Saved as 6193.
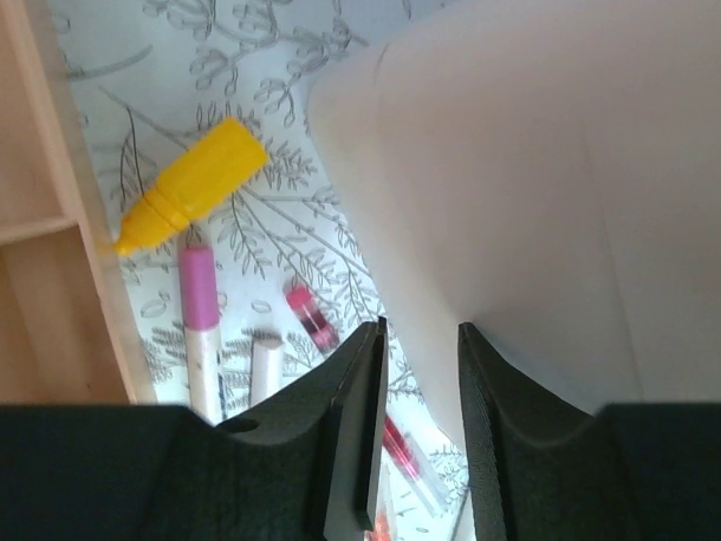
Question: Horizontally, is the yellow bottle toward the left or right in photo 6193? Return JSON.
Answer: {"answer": "left"}

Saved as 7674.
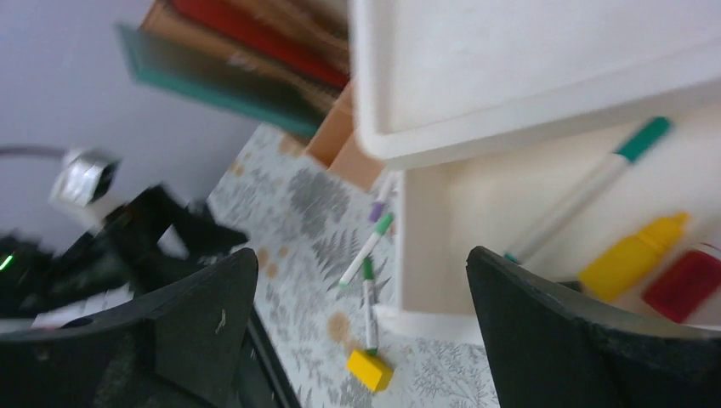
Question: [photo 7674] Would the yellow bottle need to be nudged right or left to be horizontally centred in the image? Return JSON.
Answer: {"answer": "left"}

